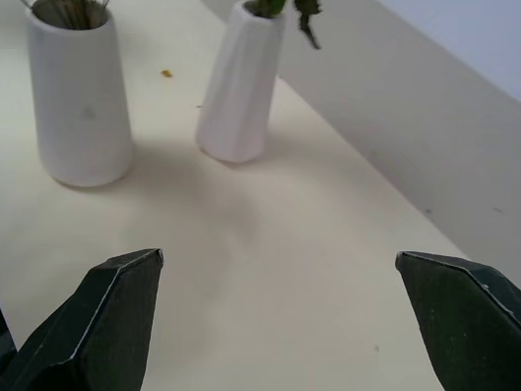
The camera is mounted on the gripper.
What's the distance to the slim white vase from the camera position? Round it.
36 cm
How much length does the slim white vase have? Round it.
15 cm
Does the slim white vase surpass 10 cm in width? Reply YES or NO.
NO
